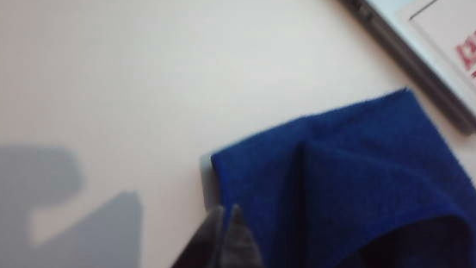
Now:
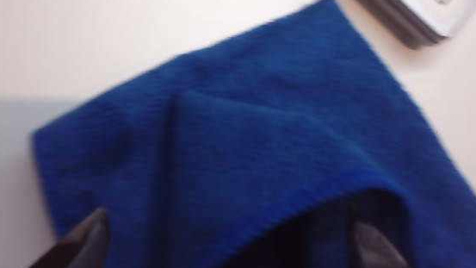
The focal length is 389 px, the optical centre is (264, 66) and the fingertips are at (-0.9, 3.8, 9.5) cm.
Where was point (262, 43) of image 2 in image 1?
[361, 116]
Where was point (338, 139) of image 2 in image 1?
[429, 184]
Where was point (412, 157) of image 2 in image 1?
[468, 207]
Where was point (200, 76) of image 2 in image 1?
[316, 133]
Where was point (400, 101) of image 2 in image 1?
[456, 170]
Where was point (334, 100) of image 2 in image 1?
[411, 162]
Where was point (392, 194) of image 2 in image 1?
[464, 222]
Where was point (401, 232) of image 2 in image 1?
[464, 252]
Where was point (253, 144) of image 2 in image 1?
[372, 181]
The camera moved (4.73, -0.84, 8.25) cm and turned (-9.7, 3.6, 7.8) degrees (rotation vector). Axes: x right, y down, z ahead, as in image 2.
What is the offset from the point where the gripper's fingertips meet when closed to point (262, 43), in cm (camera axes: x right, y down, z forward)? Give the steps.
Match in image 1: (361, 116)
Lens distortion: small
With the camera's turn undone = (361, 116) rotated by (9.7, -3.6, -7.8) degrees = (336, 38)
Shift in x = 336 − 262 = 74 px
Pixels from centre = 336 − 264 = 72 px
Depth = (focal length × move right − pixels from centre × move ahead) / shift = (389 × 4.73 − 72 × 8.25) / 74 = (1839.97 − 594) / 74 = 1245.97 / 74 = 16.8 cm
Right of the camera = (x − centre x) × depth / focal length = (262 − 264) × 16.8 / 389 = -0.1 cm
Down from the camera = (y − centre y) × depth / focal length = (43 − 66) × 16.8 / 389 = -1.0 cm
Offset = (right, down, depth) − fingertips = (-0.1, -1.0, 16.8) − (-0.9, 3.8, 9.5) = (0.8, -4.8, 7.3) cm
Between the fingers? no
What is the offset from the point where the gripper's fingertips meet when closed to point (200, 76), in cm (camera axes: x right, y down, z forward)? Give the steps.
Match in image 1: (316, 133)
Lens distortion: small
With the camera's turn undone = (316, 133) rotated by (9.7, -3.6, -7.8) degrees = (295, 61)
Shift in x = 295 − 200 = 95 px
Pixels from centre = 295 − 264 = 31 px
Depth = (focal length × move right − pixels from centre × move ahead) / shift = (389 × 4.73 − 31 × 8.25) / 95 = (1839.97 − 255.75) / 95 = 1584.22 / 95 = 16.7 cm
Right of the camera = (x − centre x) × depth / focal length = (200 − 264) × 16.7 / 389 = -2.7 cm
Down from the camera = (y − centre y) × depth / focal length = (76 − 66) × 16.7 / 389 = 0.4 cm
Offset = (right, down, depth) − fingertips = (-2.7, 0.4, 16.7) − (-0.9, 3.8, 9.5) = (-1.8, -3.4, 7.2) cm
Between the fingers? no
